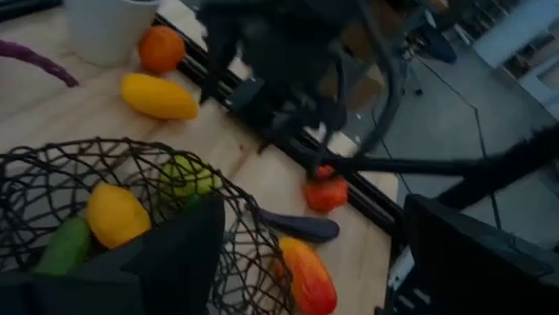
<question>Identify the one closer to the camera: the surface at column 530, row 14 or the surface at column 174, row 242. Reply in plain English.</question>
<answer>The surface at column 174, row 242 is nearer the lens.</answer>
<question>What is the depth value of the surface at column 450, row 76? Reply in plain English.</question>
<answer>Close to 15.2 feet.</answer>
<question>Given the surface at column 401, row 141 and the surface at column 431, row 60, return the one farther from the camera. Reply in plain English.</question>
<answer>The more distant is the surface at column 431, row 60.</answer>
